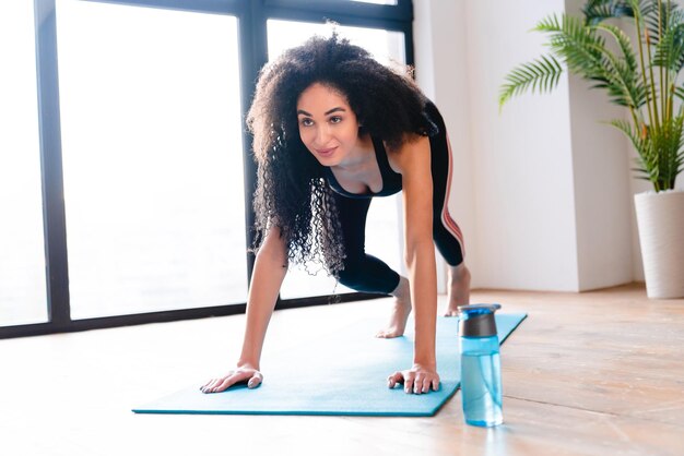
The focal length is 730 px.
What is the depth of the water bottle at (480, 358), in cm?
127.1
